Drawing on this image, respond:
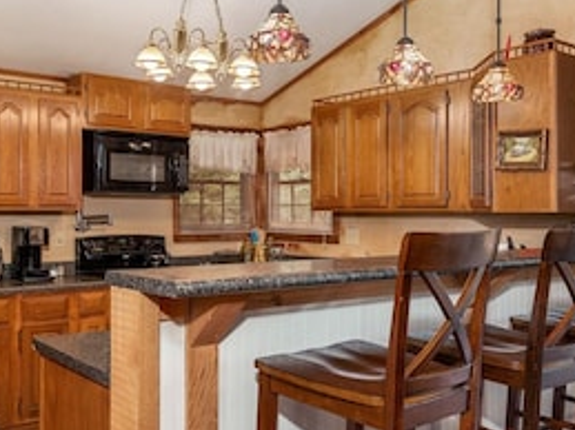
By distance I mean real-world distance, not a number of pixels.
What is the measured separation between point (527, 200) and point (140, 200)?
8.95ft

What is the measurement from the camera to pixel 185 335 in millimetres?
1700

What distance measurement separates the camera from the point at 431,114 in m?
4.16

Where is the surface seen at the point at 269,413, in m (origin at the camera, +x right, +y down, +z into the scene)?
(-0.06, 0.55, 1.78)

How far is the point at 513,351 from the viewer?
2.05 m

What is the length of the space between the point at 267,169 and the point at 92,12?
89.9 inches

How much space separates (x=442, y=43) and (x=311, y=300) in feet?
10.3

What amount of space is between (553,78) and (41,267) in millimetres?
3304

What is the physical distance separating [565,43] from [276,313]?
2.70 m

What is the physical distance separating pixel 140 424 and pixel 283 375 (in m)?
0.40

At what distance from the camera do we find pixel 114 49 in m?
4.19

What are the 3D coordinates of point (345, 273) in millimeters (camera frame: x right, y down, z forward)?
(148, 164, 1825)

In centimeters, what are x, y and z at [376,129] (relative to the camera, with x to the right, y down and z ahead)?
(58, -59, 448)

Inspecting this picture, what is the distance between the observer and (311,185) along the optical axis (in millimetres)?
5080

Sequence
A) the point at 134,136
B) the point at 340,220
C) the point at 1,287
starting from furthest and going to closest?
the point at 340,220 → the point at 134,136 → the point at 1,287

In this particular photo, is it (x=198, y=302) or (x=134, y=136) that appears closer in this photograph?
(x=198, y=302)

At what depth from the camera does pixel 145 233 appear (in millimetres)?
4894

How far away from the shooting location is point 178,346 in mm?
1714

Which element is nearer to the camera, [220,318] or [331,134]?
[220,318]

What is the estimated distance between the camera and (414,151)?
426 centimetres

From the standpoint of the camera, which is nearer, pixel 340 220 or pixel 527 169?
pixel 527 169

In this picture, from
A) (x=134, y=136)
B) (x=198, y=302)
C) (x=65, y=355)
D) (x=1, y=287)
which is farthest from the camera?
(x=134, y=136)

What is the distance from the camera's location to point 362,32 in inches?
199
